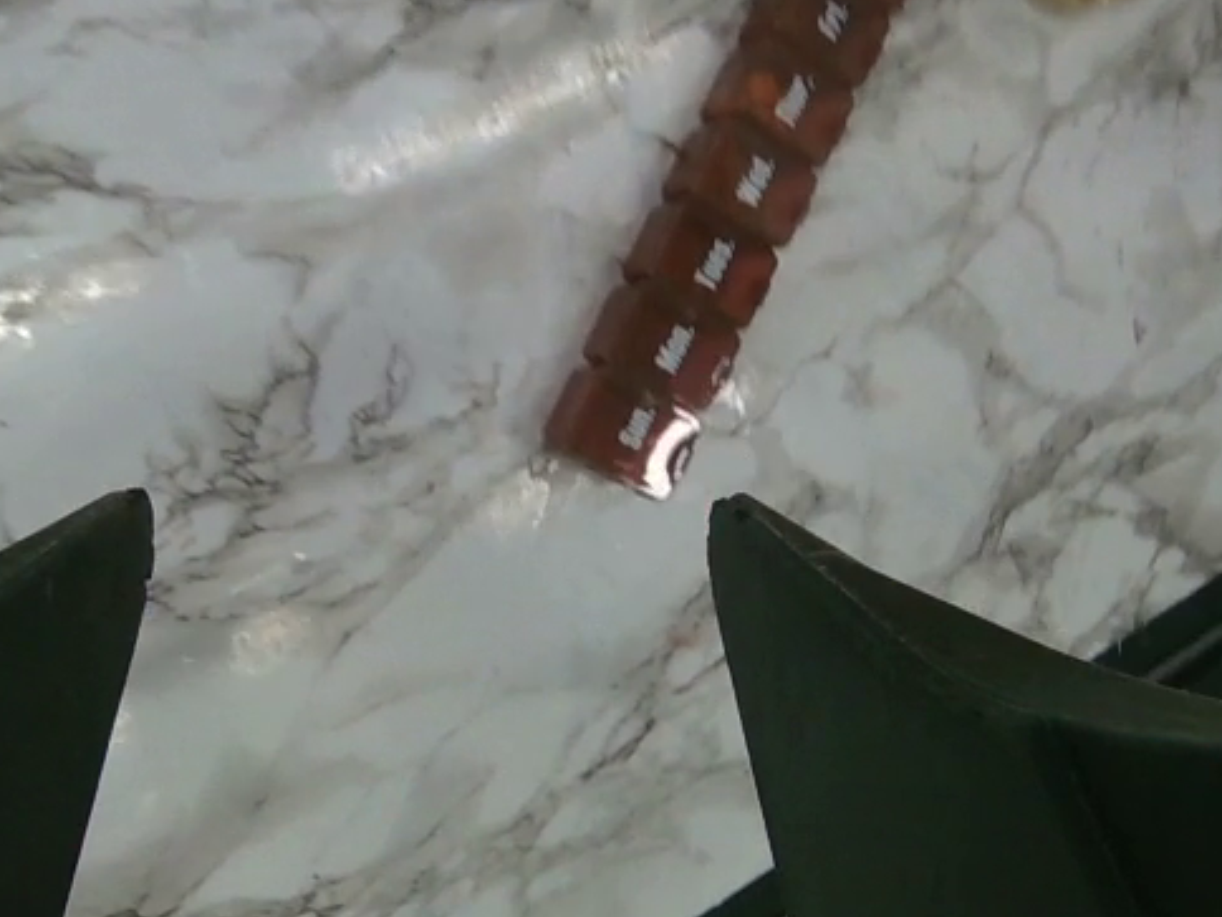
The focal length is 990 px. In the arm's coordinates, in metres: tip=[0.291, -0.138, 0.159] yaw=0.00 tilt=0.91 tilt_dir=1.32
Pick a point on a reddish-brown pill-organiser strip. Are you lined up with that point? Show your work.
Reddish-brown pill-organiser strip: at (700, 266)
Going straight down, the gripper lands at: (301, 456)
Error right in the picture ≈ 0.115 m
Error up in the picture ≈ 0.055 m
Picture right, in the arm's axes = (cos(yaw), sin(yaw)) = (cos(0.00), sin(0.00)) = (1.000, 0.000)
Picture up, in the arm's axes = (-sin(yaw), cos(yaw)) = (0.000, 1.000)
Move = error right × picture right + error up × picture up = 0.115 × (1.000, 0.000) + 0.055 × (0.000, 1.000) = (0.115, 0.055) m
Target = tip + move = (0.291, -0.138) + (0.115, 0.055) = (0.406, -0.083) m
Length of the move = √(0.115² + 0.055²) = 0.127 m
Lined up (within 0.02 m)? 0.127 ≥ 0.02, so no
